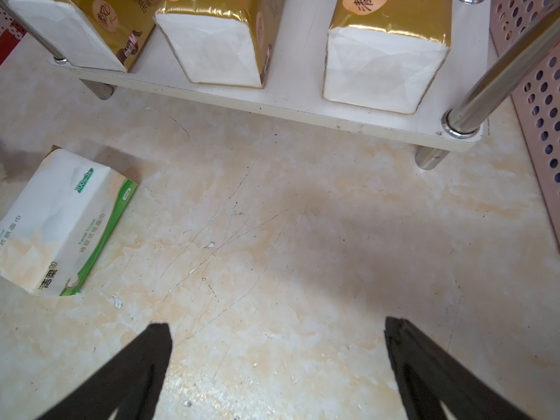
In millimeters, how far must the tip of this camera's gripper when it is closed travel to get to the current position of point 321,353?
161

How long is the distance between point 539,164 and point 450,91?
0.132m

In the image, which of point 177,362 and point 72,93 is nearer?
point 177,362

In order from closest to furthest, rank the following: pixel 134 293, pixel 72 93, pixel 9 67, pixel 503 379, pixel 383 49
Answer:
pixel 383 49 < pixel 503 379 < pixel 134 293 < pixel 72 93 < pixel 9 67

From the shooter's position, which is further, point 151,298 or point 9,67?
point 9,67

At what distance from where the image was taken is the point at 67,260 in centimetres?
24.3

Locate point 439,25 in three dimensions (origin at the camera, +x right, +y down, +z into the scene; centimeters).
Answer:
(10.8, -11.7, 16.0)

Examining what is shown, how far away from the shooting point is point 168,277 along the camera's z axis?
0.266 metres

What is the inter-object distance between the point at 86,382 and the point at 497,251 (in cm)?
32.7

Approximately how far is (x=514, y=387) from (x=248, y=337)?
0.783 feet

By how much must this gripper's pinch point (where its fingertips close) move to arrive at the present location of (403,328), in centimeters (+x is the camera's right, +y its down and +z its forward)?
(5.0, -0.6, -0.2)

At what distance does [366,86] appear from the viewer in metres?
0.205

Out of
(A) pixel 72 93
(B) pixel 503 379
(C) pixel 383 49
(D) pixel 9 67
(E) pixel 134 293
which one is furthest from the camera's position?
(D) pixel 9 67

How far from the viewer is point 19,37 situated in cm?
46.0

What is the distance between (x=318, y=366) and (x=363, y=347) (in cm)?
4.6

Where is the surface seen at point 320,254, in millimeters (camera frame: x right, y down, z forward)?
(44, 45, 258)

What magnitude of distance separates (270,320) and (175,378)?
0.353ft

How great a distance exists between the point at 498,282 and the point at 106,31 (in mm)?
456

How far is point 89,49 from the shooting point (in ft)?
0.808

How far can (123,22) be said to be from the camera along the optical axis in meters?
0.249

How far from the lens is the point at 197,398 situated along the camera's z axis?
0.228m

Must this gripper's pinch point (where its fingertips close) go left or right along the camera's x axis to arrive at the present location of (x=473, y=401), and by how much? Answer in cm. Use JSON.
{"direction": "right", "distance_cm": 4.9}

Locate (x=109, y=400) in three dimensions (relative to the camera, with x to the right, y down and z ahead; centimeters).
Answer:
(-4.8, 5.0, 6.6)

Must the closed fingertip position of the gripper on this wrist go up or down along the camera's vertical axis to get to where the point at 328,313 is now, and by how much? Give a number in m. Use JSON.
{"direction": "down", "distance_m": 0.048}

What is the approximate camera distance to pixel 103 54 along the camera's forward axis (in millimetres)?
249

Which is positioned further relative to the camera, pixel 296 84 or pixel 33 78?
pixel 33 78

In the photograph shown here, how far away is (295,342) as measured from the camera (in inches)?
9.24
